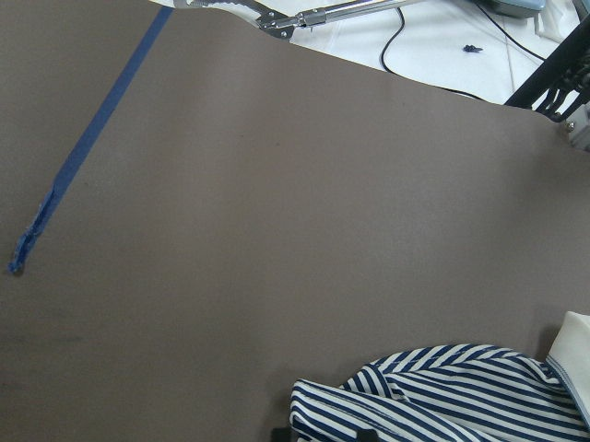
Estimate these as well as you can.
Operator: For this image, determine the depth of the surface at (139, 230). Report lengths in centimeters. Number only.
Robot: 25.7
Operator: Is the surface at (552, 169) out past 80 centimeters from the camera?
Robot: no
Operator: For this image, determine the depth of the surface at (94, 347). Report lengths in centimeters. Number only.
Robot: 22.0
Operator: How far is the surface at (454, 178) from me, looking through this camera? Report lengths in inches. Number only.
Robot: 13.1
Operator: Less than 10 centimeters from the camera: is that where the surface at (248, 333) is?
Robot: no
